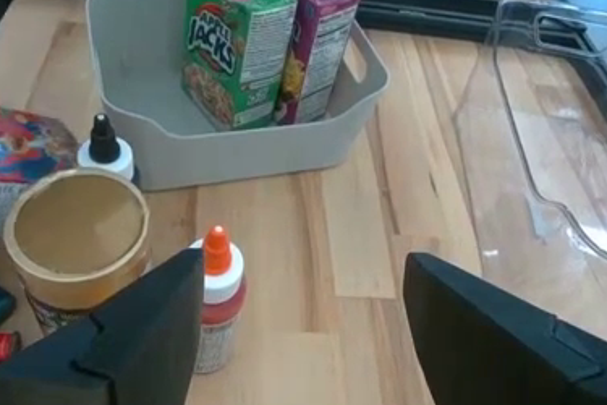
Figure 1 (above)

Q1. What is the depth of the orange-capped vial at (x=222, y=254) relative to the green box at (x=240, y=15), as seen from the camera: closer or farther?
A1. Closer.

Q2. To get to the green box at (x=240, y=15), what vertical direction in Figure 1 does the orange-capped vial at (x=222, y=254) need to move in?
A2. Up.

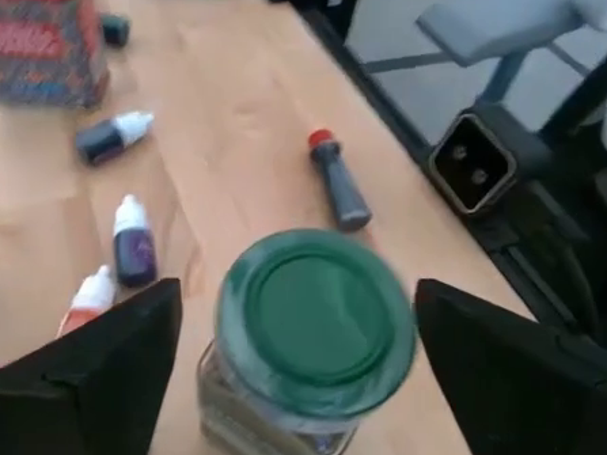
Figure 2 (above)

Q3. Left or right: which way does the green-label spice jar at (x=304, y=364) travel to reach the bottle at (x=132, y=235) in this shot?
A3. Left.

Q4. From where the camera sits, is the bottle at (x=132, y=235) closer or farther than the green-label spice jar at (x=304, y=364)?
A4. Farther.

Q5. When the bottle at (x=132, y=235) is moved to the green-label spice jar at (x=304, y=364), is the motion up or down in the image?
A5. Down.

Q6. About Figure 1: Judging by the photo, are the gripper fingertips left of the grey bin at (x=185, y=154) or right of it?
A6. Right.

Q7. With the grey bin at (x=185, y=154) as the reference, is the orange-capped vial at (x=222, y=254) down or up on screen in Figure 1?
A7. Down.

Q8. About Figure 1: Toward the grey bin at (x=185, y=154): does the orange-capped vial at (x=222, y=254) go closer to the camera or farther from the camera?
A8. Farther.

